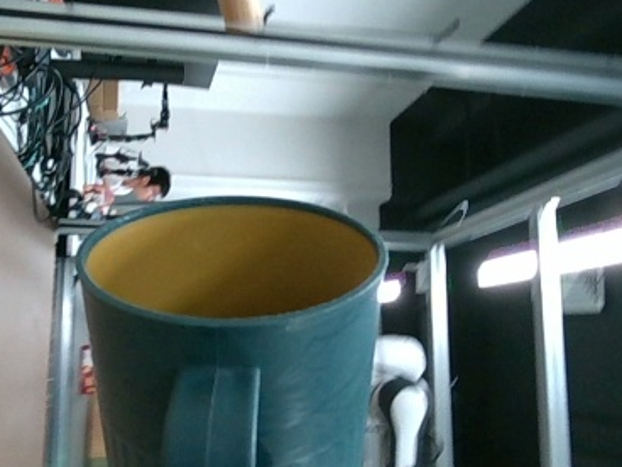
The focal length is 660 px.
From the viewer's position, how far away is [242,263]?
0.631ft

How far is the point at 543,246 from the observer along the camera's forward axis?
1501 mm

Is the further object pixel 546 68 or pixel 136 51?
pixel 546 68

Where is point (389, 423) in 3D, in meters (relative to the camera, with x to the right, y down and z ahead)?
(0.147, 0.361, 1.241)

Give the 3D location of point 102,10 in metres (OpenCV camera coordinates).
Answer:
(-0.231, -0.245, 0.715)

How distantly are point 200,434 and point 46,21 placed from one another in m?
0.693

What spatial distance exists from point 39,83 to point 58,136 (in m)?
0.296

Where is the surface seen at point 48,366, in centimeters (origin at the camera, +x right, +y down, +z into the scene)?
(-72.2, 36.4, 173.0)

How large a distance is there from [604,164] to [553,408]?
0.532 metres

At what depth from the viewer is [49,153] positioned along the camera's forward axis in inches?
59.08

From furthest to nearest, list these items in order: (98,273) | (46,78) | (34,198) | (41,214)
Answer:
(41,214) → (34,198) → (46,78) → (98,273)

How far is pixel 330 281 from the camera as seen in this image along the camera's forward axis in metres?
0.185

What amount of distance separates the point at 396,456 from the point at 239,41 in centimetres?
83.4

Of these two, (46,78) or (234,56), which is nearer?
(234,56)

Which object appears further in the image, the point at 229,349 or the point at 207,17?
the point at 207,17

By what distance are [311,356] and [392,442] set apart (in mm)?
1174

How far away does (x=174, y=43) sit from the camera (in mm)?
737

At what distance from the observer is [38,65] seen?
3.636 ft

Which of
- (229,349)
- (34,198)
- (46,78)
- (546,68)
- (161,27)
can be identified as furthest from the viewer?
(34,198)

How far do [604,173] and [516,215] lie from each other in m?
0.306

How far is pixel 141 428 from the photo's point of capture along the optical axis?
13.7 cm

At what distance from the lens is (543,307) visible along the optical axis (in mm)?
1490

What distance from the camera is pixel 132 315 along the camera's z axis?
0.128 meters
